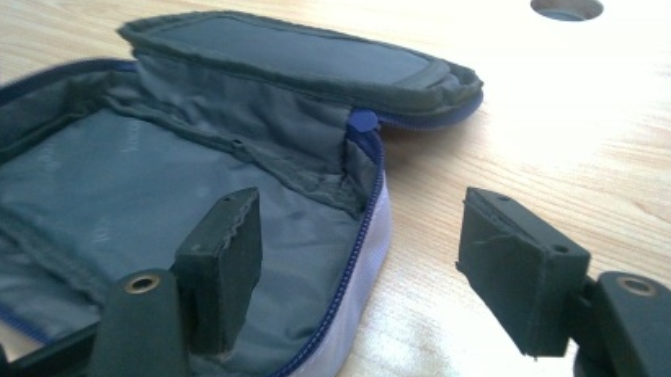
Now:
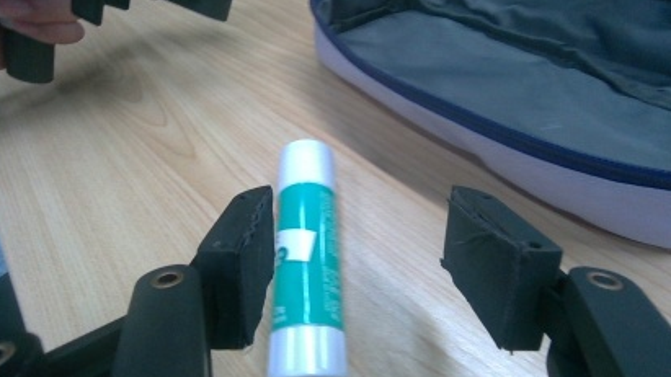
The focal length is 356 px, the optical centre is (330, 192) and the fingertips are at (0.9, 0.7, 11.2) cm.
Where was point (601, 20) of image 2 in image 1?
[262, 110]
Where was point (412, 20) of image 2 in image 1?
[99, 126]
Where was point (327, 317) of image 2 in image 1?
out of view
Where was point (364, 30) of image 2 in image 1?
[36, 153]
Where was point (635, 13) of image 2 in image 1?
[280, 104]
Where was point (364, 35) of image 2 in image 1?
[34, 161]
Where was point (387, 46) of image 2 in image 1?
[63, 170]
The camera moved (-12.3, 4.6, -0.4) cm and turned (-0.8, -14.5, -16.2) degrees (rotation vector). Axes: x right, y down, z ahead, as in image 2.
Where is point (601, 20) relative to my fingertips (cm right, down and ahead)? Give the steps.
Match in image 1: (262, 110)
Lens distortion: small
Without the rotation = (262, 110) rotated by (0.8, 14.5, 16.2) degrees = (378, 102)
Parallax in x = 378 − 601 = -223 px
Pixels from centre = 378 − 330 = 48 px
Depth = (focal length × move right − pixels from centre × move ahead) ÷ parallax = (356 × (-12.3) − 48 × (-0.4)) ÷ (-223) = (-4378.8 − (-19.2)) ÷ (-223) = -4359.6 ÷ (-223) = 19.5 cm
Right of the camera ≈ 15.0 cm
Down from the camera ≈ -9.6 cm
From the fingertips = (right, down, depth) − fingertips = (15.0, -9.6, 19.5) − (0.9, 0.7, 11.2) = (14.1, -10.3, 8.3) cm
Between the fingers? no
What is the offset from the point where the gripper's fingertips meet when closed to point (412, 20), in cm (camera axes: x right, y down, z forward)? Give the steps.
Match in image 1: (99, 126)
Lens distortion: small
Without the rotation = (99, 126) rotated by (0.8, 14.5, 16.2) degrees = (234, 85)
Parallax in x = 234 − 412 = -178 px
Pixels from centre = 234 − 330 = -96 px
Depth = (focal length × move right − pixels from centre × move ahead) ÷ parallax = (356 × (-12.3) − (-96) × (-0.4)) ÷ (-178) = (-4378.8 − 38.4) ÷ (-178) = -4417.2 ÷ (-178) = 24.8 cm
Right of the camera = (x − centre x) × depth ÷ focal length = (412 − 330) × 24.8 ÷ 356 = 5.7 cm
Down from the camera = (y − centre y) × depth ÷ focal length = (20 − 192) × 24.8 ÷ 356 = -12.0 cm
From the fingertips = (right, down, depth) − fingertips = (5.7, -12.0, 24.8) − (0.9, 0.7, 11.2) = (4.8, -12.7, 13.6) cm
Between the fingers? no
